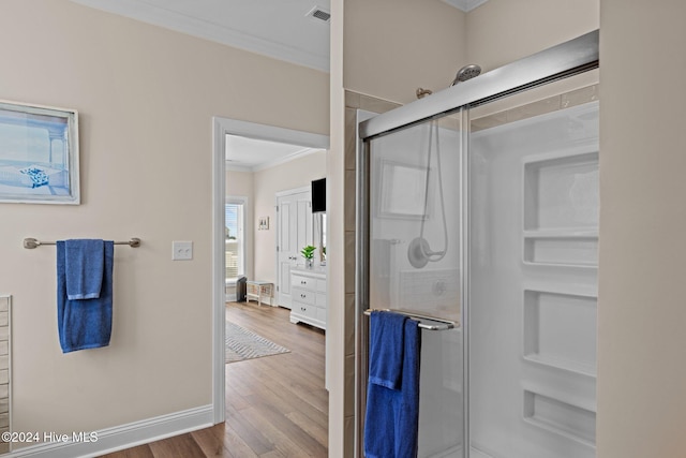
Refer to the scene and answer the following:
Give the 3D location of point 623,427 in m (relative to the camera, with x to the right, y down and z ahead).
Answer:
(0.56, 0.39, 0.79)

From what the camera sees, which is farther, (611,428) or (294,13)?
(294,13)

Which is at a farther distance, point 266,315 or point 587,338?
point 266,315

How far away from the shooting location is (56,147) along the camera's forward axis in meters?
2.18

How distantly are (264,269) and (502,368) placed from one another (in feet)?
21.1

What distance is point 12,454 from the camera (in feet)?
6.79

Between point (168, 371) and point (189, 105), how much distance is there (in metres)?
1.71

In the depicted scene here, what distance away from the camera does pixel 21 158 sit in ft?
6.87

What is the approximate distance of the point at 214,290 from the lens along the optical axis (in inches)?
106

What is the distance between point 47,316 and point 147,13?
186 centimetres

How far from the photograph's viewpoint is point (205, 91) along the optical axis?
265 centimetres

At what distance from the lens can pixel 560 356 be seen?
4.91ft

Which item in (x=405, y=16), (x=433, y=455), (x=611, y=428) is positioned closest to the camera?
(x=611, y=428)

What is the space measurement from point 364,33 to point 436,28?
540 millimetres

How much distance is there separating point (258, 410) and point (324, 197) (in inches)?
134

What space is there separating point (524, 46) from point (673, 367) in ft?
6.00

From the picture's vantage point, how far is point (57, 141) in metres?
2.18

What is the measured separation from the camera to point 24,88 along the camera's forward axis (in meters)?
2.11

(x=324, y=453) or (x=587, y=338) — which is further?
(x=324, y=453)

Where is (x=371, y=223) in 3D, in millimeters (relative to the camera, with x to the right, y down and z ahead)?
(130, -25, 1827)

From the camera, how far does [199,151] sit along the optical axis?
264 centimetres

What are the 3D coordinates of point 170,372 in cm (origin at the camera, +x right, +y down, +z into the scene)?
(-109, 91, 253)

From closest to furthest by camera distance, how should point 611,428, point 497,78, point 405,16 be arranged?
point 611,428, point 497,78, point 405,16
